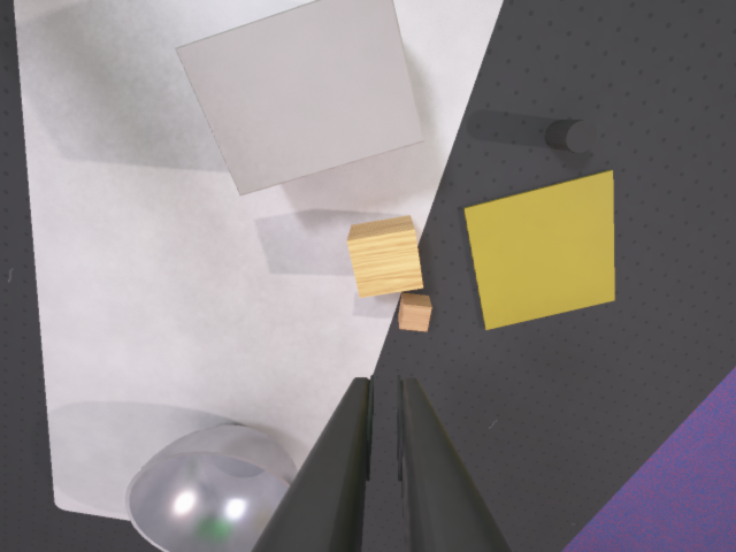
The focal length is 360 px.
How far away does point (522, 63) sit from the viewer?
20.8cm

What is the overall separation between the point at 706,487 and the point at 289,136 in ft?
7.804

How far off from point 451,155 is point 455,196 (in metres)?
0.026

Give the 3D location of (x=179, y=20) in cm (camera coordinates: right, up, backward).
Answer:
(-10.3, 14.1, -20.8)

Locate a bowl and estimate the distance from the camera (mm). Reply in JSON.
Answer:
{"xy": [211, 490], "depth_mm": 341}

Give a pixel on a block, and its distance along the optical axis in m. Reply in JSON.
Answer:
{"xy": [384, 257], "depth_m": 0.221}

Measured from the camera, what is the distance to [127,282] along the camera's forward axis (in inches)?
10.76

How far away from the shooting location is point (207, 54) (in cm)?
15.6

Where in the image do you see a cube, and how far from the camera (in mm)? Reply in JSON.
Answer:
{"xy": [414, 312], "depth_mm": 252}

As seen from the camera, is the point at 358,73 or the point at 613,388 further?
the point at 613,388

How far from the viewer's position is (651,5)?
0.194 m

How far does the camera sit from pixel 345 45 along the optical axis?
0.500ft

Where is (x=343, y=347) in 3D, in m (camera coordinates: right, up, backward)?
(-0.018, -0.057, -0.290)

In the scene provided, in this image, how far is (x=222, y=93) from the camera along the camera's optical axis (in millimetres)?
162

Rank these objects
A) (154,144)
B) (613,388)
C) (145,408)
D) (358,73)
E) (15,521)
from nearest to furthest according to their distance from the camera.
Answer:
(358,73) → (154,144) → (613,388) → (145,408) → (15,521)

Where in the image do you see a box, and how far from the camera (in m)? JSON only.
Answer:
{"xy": [305, 90], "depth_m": 0.160}

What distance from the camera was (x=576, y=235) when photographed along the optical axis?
9.60 inches

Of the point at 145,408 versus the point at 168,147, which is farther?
the point at 145,408

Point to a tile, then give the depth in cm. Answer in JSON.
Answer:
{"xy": [544, 250], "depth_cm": 24.9}

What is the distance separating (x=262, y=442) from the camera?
286 millimetres

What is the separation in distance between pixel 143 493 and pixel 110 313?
0.477 ft

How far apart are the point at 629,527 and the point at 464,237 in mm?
2279
